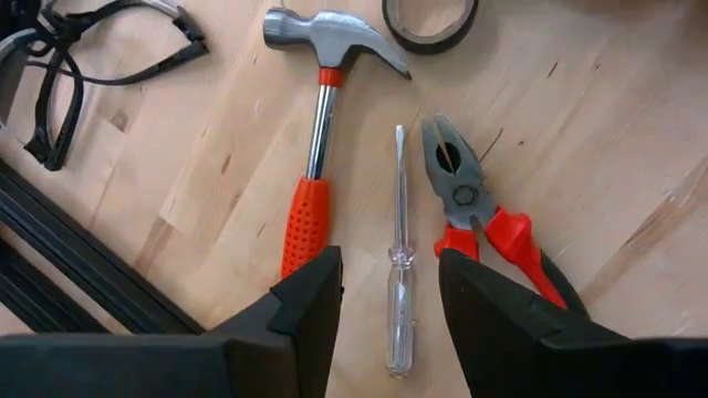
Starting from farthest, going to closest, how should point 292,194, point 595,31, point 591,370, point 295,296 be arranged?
point 292,194, point 595,31, point 295,296, point 591,370

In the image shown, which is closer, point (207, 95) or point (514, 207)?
point (514, 207)

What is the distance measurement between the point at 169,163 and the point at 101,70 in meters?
0.075

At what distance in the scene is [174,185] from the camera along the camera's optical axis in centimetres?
22.2

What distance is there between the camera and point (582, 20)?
15.6cm

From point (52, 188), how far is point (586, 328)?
316 mm

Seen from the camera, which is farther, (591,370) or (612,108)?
(612,108)

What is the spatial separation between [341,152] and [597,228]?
129 mm

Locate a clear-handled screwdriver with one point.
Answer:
(398,222)

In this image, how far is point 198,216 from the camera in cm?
22.0

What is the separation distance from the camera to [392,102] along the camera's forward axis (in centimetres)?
18.1

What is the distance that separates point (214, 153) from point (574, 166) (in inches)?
7.54

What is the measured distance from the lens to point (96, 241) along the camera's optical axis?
0.241m

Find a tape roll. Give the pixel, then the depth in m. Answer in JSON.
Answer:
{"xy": [431, 17], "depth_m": 0.172}

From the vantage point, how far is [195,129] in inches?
8.39

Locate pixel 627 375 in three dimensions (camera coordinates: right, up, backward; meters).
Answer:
(0.031, -0.020, -0.041)

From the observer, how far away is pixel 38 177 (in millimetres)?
250

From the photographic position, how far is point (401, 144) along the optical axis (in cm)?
18.1

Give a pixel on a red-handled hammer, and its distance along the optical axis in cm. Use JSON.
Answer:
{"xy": [315, 133], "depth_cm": 18.4}

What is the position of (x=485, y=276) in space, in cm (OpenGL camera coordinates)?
(3.0, -1.8, -8.4)
